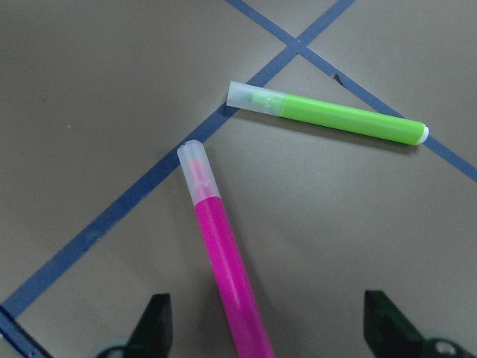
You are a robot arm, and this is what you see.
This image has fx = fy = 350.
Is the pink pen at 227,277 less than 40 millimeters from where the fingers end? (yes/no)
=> Yes
